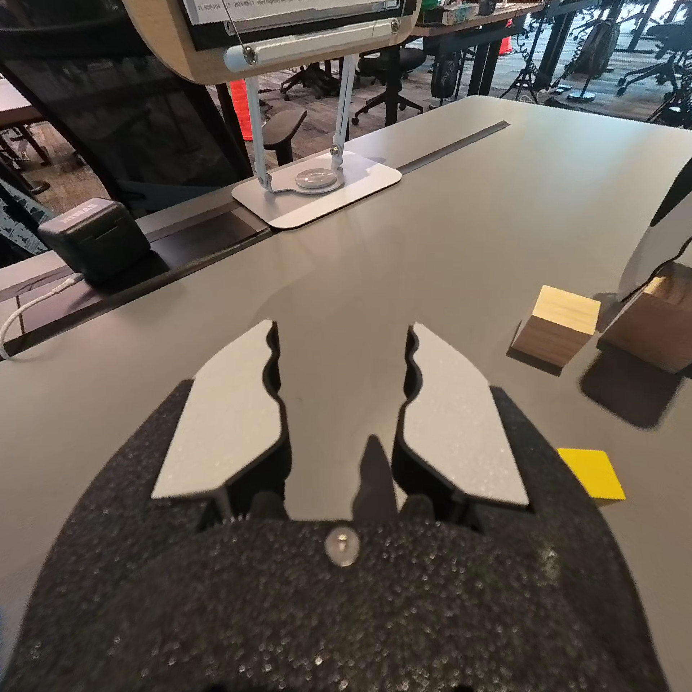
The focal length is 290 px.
measured depth of pixel (342, 153) = 19.9 in
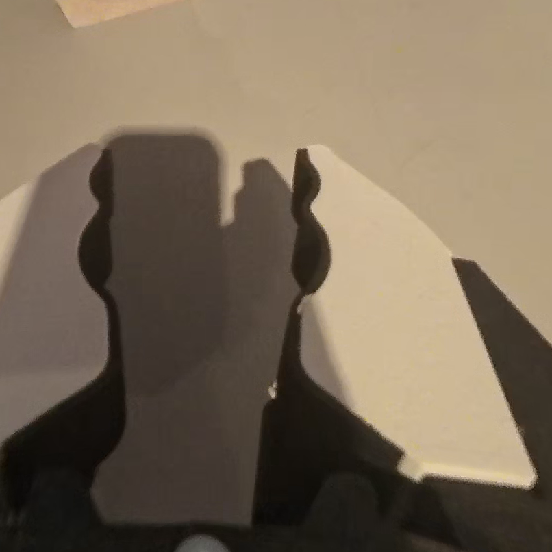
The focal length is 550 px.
measured depth of pixel (348, 124) = 8.5 in
